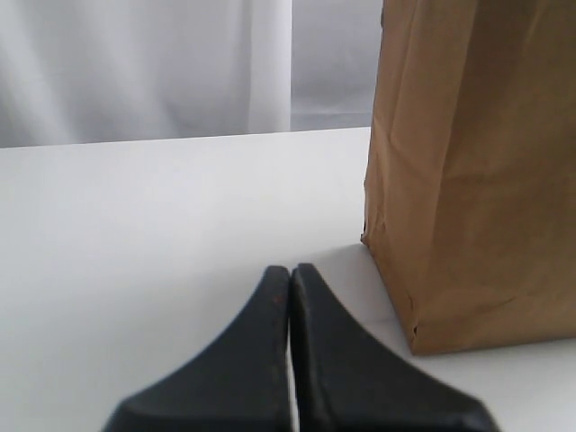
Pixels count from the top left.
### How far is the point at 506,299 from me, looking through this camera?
29 centimetres

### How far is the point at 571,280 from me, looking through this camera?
28 centimetres

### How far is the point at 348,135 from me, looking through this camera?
63 centimetres

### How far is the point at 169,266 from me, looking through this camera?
41 centimetres

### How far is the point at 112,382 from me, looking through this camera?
31 centimetres

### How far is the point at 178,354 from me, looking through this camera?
33 centimetres

